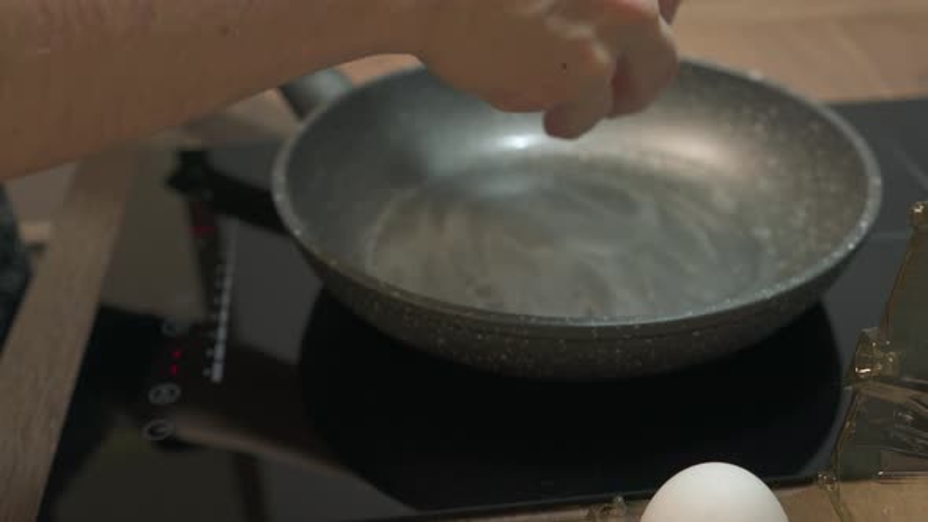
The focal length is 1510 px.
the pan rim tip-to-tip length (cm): 25
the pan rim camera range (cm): 61
